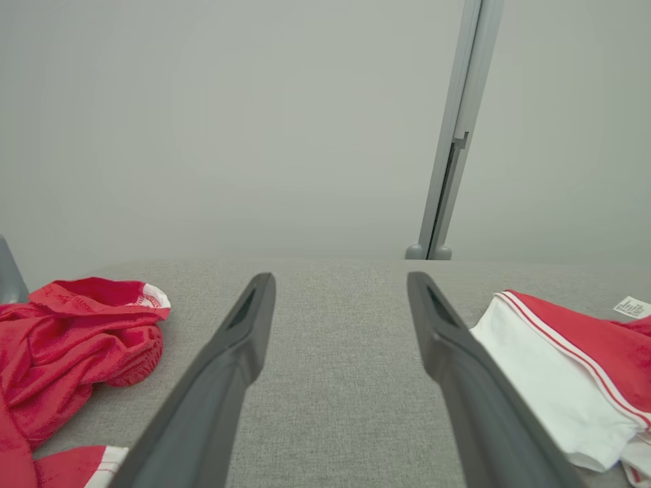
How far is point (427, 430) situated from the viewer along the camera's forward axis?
0.715ft

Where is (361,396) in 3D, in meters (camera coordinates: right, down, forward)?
(0.027, 0.115, 0.243)

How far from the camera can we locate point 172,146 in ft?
2.255

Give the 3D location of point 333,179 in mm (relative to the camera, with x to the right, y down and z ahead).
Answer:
(19, -138, 725)

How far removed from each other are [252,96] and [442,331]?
0.667 metres

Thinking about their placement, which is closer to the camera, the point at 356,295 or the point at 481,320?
the point at 481,320

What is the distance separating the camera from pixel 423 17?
1.948 ft

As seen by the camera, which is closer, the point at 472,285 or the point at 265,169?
the point at 472,285

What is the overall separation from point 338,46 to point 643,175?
75.8cm

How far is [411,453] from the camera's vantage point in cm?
20.4

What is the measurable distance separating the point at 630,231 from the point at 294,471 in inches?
39.48

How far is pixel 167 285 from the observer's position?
38.3cm

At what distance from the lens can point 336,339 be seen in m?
0.298

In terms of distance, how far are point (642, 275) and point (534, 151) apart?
0.345m

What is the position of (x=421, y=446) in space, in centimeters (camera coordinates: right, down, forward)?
(6.3, 13.5, 20.8)

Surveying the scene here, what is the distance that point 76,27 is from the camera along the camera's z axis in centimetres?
59.2

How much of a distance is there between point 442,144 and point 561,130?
0.851ft

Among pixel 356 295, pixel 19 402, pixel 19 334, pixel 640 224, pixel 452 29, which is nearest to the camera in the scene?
pixel 19 402

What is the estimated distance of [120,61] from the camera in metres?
0.619

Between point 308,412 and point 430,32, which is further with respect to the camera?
point 430,32

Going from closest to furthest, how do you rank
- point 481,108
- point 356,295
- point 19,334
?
1. point 19,334
2. point 356,295
3. point 481,108

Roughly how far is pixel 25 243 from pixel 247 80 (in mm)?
632

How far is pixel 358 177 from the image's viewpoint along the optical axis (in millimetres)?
723
